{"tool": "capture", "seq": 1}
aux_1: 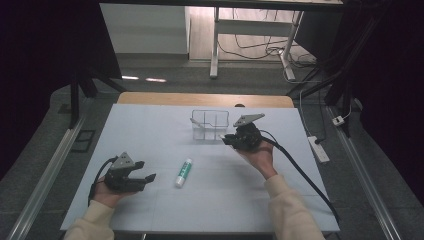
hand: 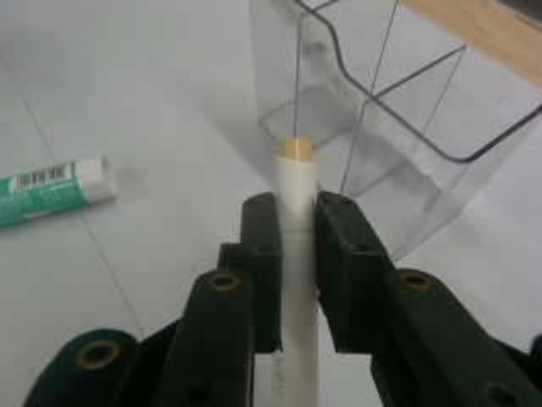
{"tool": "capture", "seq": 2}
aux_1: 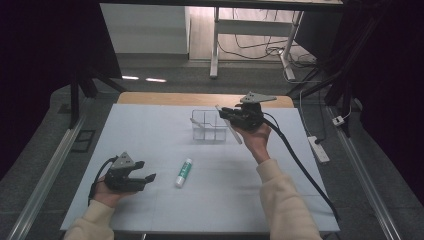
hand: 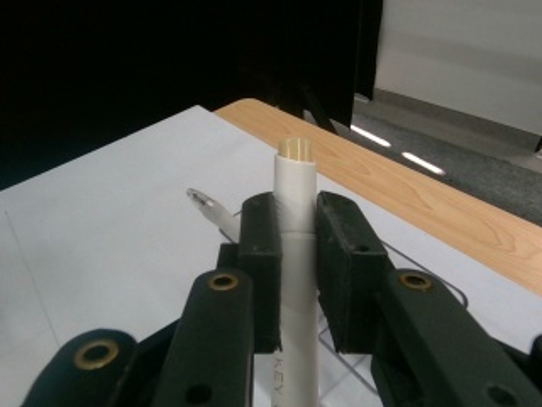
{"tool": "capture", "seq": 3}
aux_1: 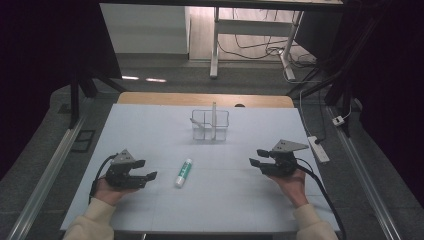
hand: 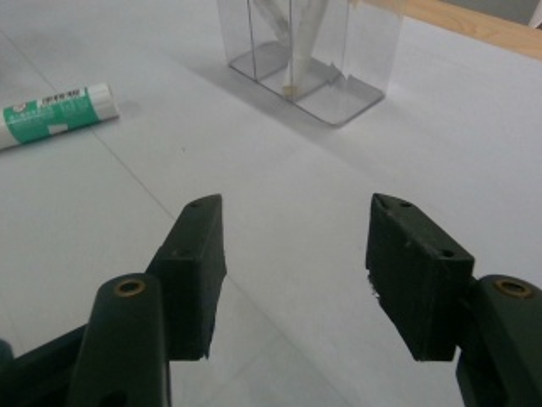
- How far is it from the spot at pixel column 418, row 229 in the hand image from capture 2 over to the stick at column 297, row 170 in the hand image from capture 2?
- Just about 12.3 inches.
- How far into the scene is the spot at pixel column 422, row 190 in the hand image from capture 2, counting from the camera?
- About 16.3 inches from the camera.
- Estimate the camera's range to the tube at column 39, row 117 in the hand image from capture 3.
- 9.7 inches or so.
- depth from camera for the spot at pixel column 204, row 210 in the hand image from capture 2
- I'd say 8.2 inches.
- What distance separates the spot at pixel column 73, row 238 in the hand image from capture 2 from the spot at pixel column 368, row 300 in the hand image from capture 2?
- I get 14.8 inches.
